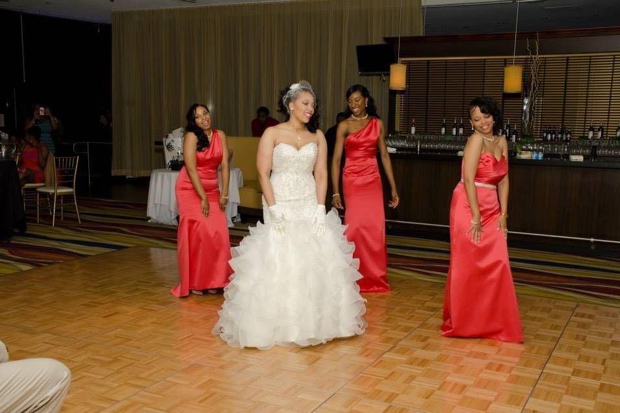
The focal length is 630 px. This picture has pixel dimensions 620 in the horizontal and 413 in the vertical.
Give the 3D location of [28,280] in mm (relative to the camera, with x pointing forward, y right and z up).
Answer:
(5602, -2486, -657)

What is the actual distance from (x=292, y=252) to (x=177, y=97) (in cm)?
1078

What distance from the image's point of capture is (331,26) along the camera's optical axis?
12031mm

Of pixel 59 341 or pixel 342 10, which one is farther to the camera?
pixel 342 10

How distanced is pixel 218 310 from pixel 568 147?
198 inches

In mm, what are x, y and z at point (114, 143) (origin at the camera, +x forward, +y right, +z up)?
(14852, -4569, 1482)

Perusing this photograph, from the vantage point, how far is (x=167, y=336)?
165 inches

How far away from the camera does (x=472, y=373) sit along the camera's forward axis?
362cm

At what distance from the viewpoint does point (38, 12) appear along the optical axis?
46.3 ft

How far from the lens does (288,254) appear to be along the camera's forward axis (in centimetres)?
405

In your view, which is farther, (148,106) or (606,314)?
(148,106)

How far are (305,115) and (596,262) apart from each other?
424 cm

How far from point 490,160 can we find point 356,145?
56.8 inches

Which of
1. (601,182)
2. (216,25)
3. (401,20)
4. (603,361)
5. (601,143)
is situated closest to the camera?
(603,361)

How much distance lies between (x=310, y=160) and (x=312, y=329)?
45.0 inches

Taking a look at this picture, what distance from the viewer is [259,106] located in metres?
13.1

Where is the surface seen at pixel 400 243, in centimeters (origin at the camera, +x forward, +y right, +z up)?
(768, 109, -44)

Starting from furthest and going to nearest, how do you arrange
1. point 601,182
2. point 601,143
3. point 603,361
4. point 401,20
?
point 401,20 > point 601,143 > point 601,182 > point 603,361

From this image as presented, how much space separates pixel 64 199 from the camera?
34.9ft

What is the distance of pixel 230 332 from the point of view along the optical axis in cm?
406

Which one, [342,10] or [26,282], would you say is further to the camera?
[342,10]

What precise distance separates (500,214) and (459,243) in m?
0.33

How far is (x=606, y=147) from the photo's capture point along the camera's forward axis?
772cm
